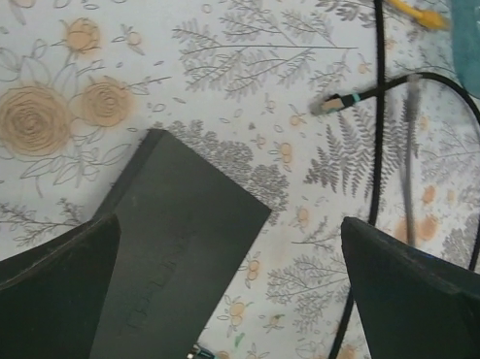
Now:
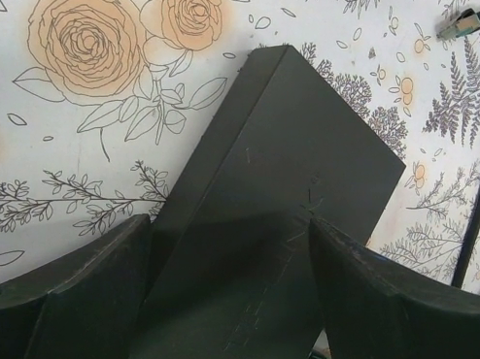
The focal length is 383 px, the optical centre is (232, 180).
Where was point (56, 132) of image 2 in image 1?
[6, 178]
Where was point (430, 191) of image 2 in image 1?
[315, 230]
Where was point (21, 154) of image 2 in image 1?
out of view
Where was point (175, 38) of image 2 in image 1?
[92, 119]
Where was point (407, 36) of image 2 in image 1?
[283, 113]
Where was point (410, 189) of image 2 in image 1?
[294, 228]
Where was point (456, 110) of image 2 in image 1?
[335, 167]
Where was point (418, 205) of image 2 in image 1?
[303, 240]
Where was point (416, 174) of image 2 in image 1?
[299, 216]
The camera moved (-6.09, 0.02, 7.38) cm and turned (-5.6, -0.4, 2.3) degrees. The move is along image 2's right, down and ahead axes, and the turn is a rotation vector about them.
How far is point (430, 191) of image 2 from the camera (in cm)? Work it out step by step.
In image 1: (315, 230)
Lens distortion: small
Without the rotation = (315, 230) rotated by (5.6, 0.4, -2.3) degrees = (318, 189)
Parallax in x = 318 − 430 = -112 px
Pixels from centre = 318 − 232 = 86 px
Depth = (focal length × move right − pixels from centre × move ahead) ÷ parallax = (383 × (-6.09) − 86 × 7.38) ÷ (-112) = (-2332.47 − 634.68) ÷ (-112) = -2967.15 ÷ (-112) = 26.5 cm
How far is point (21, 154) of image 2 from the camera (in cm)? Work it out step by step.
In image 1: out of view, so can't triangulate
Estimated depth ≈ 12.7 cm
